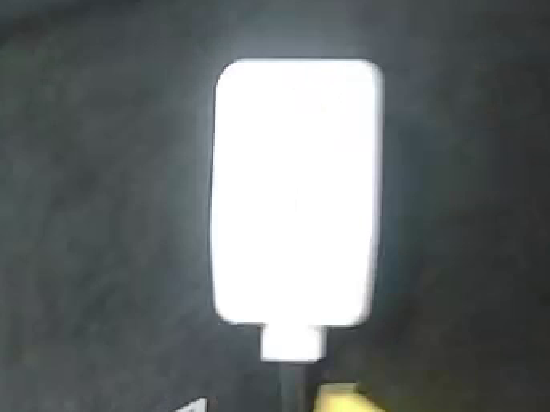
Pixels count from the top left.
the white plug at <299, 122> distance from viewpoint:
0.136 metres
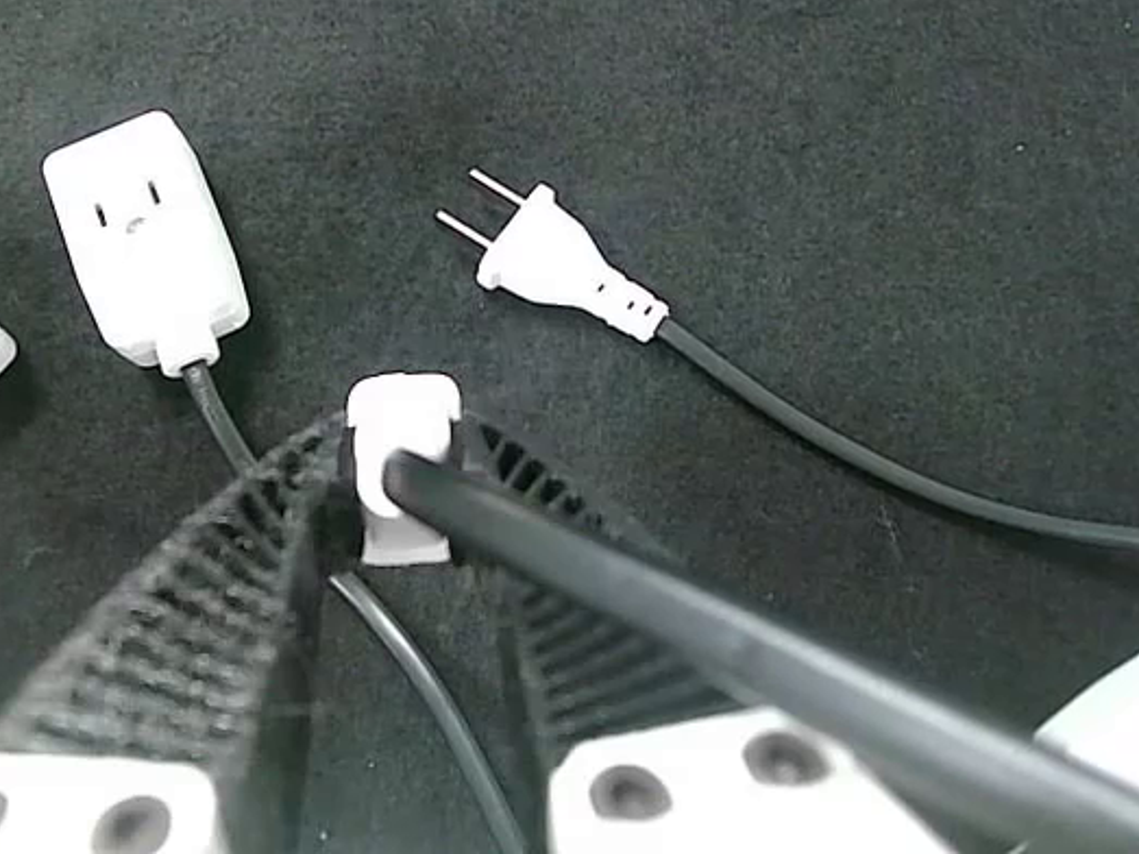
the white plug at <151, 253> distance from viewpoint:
0.204 metres
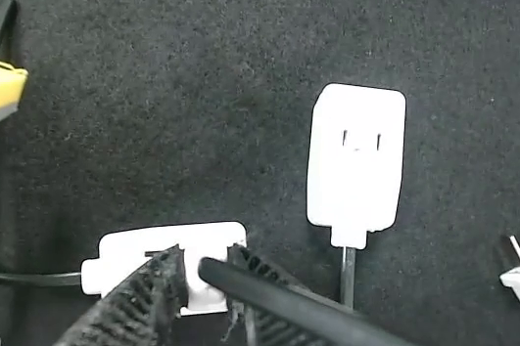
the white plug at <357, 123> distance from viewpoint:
0.153 metres
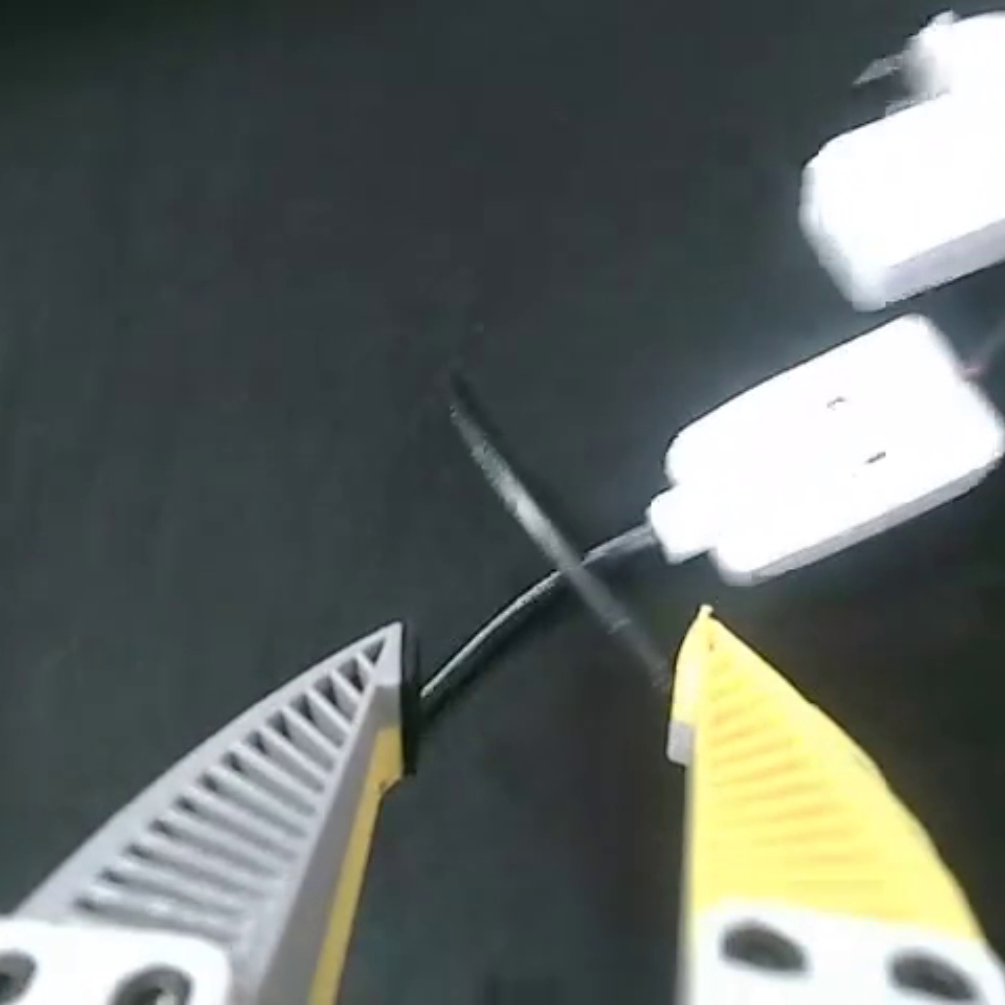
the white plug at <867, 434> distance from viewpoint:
0.161 metres
